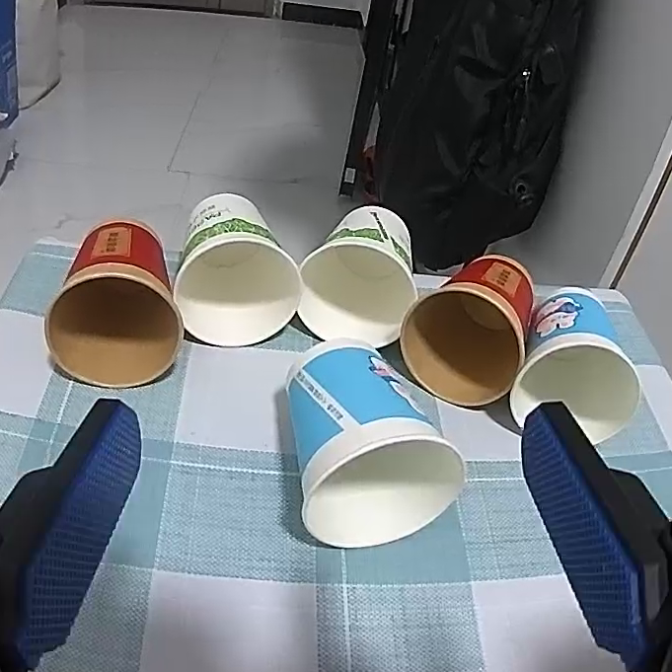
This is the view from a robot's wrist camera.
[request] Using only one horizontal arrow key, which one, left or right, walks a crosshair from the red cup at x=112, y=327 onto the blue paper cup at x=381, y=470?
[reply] right
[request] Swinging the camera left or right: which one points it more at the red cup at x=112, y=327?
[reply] left
